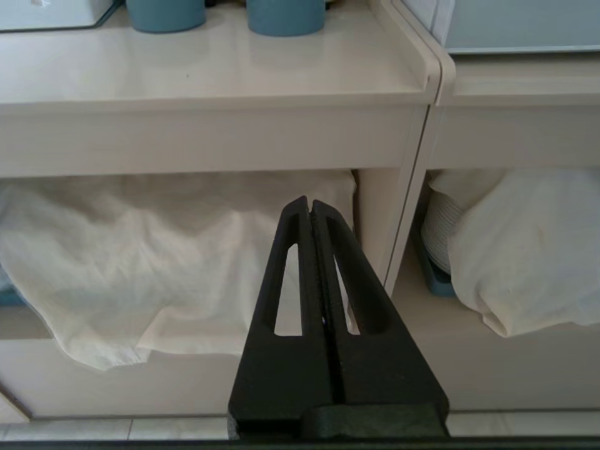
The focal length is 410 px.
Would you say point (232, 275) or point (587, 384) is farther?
point (587, 384)

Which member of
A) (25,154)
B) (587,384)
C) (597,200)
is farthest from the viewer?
(587,384)

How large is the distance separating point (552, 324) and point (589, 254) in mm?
152

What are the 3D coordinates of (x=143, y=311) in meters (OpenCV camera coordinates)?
(-0.317, 0.175, 0.803)

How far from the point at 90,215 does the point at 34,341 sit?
0.283 meters

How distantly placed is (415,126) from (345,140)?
0.276ft

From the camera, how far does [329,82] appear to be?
0.476 metres

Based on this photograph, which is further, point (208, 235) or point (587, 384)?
point (587, 384)

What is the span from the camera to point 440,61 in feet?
1.489

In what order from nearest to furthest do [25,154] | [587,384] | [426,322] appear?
[25,154] < [426,322] < [587,384]

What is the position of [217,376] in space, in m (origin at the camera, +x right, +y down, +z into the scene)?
(-0.183, 0.336, 0.890)

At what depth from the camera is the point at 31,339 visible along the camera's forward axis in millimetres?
773

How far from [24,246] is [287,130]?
0.596 meters

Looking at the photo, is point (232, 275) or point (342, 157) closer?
point (342, 157)

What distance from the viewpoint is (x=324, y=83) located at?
1.562 feet

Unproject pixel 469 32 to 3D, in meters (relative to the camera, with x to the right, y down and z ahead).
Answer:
(0.202, -0.231, 0.496)

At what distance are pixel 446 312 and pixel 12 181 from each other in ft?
2.999

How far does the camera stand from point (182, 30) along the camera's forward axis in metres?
0.615

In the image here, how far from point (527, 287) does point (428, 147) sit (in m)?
0.457

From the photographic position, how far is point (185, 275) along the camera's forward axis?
0.767m

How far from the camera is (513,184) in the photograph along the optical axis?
694mm

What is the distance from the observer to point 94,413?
100.7cm

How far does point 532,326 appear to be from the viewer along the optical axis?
811mm
